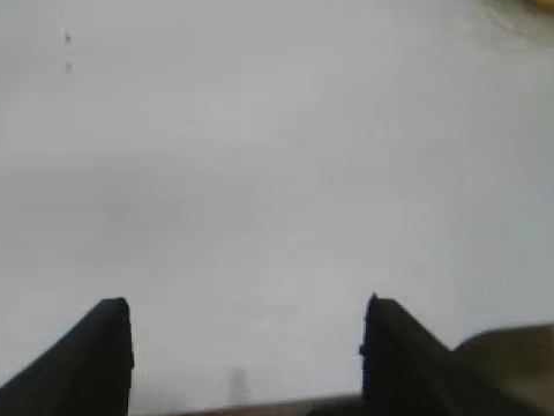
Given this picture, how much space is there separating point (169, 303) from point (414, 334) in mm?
239

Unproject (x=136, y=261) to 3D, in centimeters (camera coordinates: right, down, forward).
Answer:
(-7.9, 3.0, 33.4)

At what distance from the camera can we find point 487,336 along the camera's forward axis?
0.326 metres

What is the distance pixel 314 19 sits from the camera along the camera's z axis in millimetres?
385

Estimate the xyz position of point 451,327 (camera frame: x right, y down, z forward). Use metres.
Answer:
(0.094, 0.064, 0.327)

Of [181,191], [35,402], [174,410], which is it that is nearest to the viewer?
[35,402]

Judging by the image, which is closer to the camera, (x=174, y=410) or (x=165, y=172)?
(x=174, y=410)

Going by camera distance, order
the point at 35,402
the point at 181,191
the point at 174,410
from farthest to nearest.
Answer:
the point at 181,191 > the point at 174,410 > the point at 35,402

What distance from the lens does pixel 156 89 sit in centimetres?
36.7

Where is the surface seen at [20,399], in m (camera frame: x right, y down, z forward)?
(-0.035, 0.026, 0.081)

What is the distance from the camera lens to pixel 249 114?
0.363m

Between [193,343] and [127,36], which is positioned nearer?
[193,343]

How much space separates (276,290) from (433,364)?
0.779 ft

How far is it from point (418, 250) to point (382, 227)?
23mm

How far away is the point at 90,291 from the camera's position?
0.329 meters

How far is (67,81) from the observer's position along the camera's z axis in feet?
1.209

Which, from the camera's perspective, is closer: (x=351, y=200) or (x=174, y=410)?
(x=174, y=410)

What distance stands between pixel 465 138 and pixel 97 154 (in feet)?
0.722

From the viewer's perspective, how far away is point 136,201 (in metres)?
0.345

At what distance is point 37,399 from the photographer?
81mm

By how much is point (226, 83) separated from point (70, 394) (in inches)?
11.93

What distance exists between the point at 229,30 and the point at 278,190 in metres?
0.113

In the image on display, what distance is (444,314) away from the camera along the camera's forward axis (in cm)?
32.9
